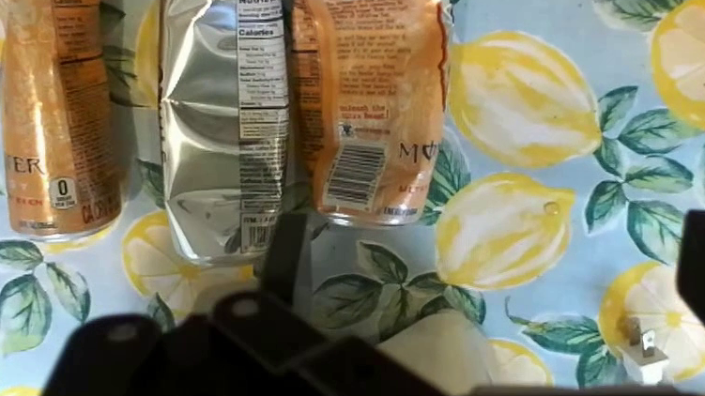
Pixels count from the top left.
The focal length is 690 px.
Query: Distance from camera to the orange can at x=57, y=81: does it exceed 800 mm? Return JSON.
Result: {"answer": false}
Query: Now determine: point x=252, y=46 or the white plug at x=644, y=359, which is farther from the camera? Return JSON.
Result: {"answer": "white plug at x=644, y=359"}
Query: Not the pixel distance, the real one: how far is the orange can at x=57, y=81 from the white plug at x=644, y=359 in millimeters? Return JSON.
Result: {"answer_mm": 349}
Query: Tell me how much more distant point x=443, y=264 is than point x=100, y=332. Report lengths in millimeters. Return JSON.
Result: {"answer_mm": 302}
Query: Camera distance of the silver can at x=222, y=111 in millimeters? Return JSON.
Result: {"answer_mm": 346}
Query: In terms of distance to the camera, which is greater: point x=33, y=186 or point x=155, y=313? Return JSON.
Result: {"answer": "point x=155, y=313"}
Query: Give me the range from the camera to point x=525, y=128. Report lengths in millimeters. Return JSON.
Result: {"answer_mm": 378}
Query: Determine whether point x=487, y=38 is positioned at a distance of less than 300 mm from the camera. Return JSON.
Result: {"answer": false}
